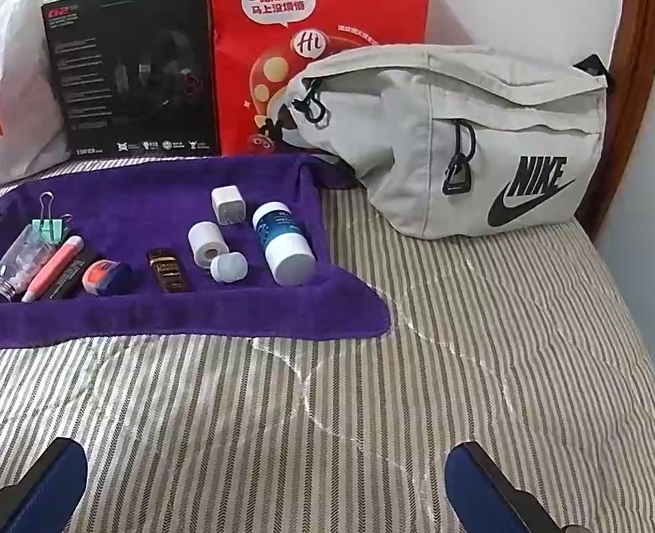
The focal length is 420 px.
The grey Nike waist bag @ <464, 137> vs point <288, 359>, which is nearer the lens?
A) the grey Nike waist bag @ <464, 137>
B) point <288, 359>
B

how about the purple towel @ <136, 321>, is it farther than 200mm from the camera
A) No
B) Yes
B

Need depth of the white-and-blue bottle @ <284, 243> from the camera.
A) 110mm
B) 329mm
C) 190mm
B

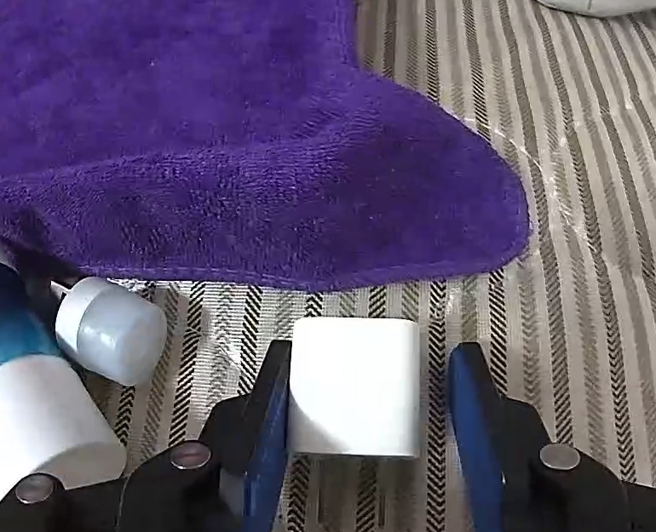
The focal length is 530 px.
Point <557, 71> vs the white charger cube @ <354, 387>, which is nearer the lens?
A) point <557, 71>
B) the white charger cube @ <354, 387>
B

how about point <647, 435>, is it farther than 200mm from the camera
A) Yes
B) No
B

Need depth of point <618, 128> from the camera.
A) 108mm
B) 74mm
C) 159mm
C

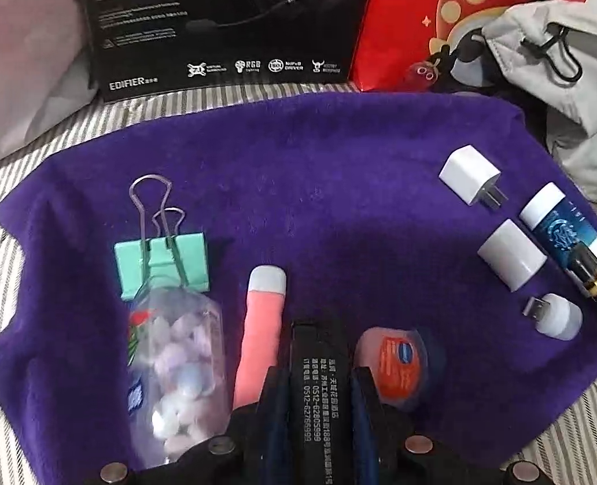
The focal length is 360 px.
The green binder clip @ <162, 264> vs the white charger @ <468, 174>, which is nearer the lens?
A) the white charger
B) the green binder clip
B

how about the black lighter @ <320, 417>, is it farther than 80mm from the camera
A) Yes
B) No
A

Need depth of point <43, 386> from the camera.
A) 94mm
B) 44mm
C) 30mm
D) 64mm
A

